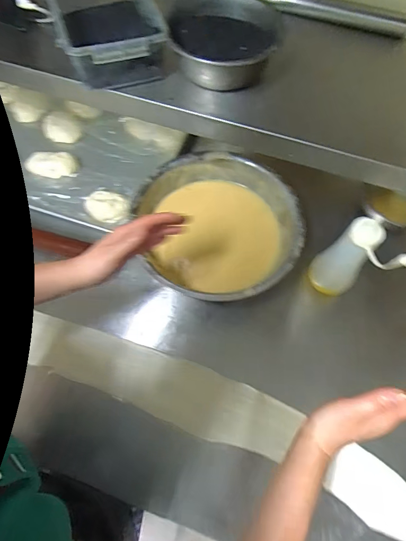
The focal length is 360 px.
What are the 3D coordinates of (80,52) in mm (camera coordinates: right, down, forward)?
(-158, -280, 457)

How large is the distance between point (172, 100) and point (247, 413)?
50.6 centimetres

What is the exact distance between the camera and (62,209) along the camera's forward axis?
0.768m

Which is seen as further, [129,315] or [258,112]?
[129,315]

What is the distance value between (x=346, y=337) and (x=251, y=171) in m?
0.386

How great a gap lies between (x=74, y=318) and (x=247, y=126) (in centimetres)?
45.6

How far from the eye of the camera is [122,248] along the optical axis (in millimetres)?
434

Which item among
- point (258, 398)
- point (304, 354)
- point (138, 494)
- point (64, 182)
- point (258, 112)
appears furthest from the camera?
point (64, 182)

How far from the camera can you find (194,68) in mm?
491

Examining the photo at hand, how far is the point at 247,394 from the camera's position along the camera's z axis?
611mm

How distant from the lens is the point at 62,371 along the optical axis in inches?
24.80

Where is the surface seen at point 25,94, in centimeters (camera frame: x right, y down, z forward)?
(-43.8, -43.4, 87.6)

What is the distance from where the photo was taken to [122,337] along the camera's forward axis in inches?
25.86

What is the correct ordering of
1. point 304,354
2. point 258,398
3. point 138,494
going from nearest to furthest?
point 138,494, point 258,398, point 304,354

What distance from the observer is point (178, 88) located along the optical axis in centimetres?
52.6

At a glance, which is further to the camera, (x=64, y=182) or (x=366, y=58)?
(x=64, y=182)

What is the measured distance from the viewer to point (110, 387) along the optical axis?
615 millimetres

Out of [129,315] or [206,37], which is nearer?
[206,37]

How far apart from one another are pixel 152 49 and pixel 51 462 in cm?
62.6

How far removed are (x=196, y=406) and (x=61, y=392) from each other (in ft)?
0.768

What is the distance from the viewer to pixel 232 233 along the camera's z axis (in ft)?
2.373

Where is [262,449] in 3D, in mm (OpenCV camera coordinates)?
(96, 290, 574)

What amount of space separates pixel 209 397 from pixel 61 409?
0.250 metres
